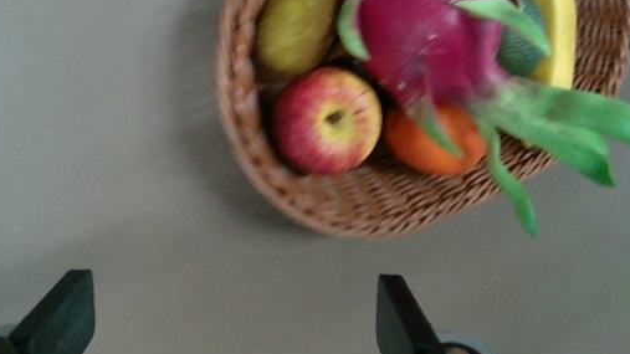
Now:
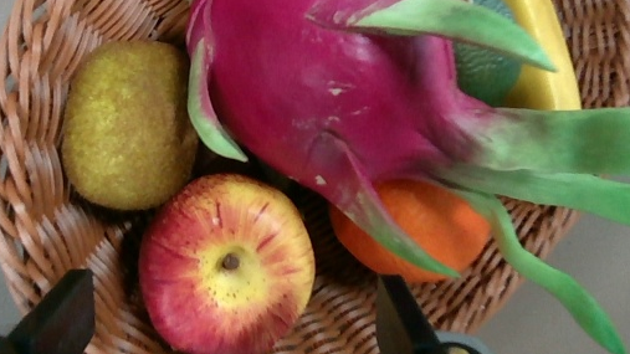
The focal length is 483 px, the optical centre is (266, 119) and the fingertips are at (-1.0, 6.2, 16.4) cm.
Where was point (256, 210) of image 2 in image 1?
[359, 92]
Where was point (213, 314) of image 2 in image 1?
[317, 142]
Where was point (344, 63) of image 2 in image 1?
[441, 23]
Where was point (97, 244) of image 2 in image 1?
[252, 87]
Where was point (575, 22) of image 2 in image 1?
[587, 48]
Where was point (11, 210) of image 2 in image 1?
[234, 48]
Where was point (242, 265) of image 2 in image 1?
[342, 120]
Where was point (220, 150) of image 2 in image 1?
[353, 51]
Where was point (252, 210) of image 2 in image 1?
[357, 92]
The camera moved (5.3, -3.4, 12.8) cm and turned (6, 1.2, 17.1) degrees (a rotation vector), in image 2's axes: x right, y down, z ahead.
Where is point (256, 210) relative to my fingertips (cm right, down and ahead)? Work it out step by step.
Same point in image 1: (359, 92)
Lens distortion: small
Without the rotation = (359, 92) rotated by (-6, -1.2, -17.1) degrees = (344, 117)
Shift in y = 117 - 210 = -93 px
Pixels from centre = 117 - 119 = -2 px
Depth = (focal length · move down - pixels from centre · move ahead) / shift = (483 · (-3.4) - (-2) · 12.8) / (-93) = (-1642.2 - (-25.6)) / (-93) = -1616.6 / (-93) = 17.4 cm
Right of the camera = (x - centre x) · depth / focal length = (256 - 266) · 17.4 / 483 = -0.4 cm
Down from the camera = (y - centre y) · depth / focal length = (210 - 119) · 17.4 / 483 = 3.3 cm
Offset = (right, down, depth) - fingertips = (-0.4, 3.3, 17.4) - (-1.0, 6.2, 16.4) = (0.6, -2.9, 1.0) cm
Would closing now pinch that exact spot? no
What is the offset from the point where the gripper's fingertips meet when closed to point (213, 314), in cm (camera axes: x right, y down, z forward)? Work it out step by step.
Same point in image 1: (317, 142)
Lens distortion: small
Without the rotation = (317, 142) rotated by (-6, -1.2, -17.1) degrees = (319, 178)
Shift in y = 178 - 314 = -136 px
Pixels from centre = 178 - 119 = 59 px
Depth = (focal length · move down - pixels from centre · move ahead) / shift = (483 · (-3.4) - 59 · 12.8) / (-136) = (-1642.2 - 755.2) / (-136) = -2397.4 / (-136) = 17.6 cm
Right of the camera = (x - centre x) · depth / focal length = (213 - 266) · 17.6 / 483 = -1.9 cm
Down from the camera = (y - centre y) · depth / focal length = (314 - 119) · 17.6 / 483 = 7.1 cm
Offset = (right, down, depth) - fingertips = (-1.9, 7.1, 17.6) - (-1.0, 6.2, 16.4) = (-0.9, 0.9, 1.2) cm
Would closing now pinch that exact spot? maybe
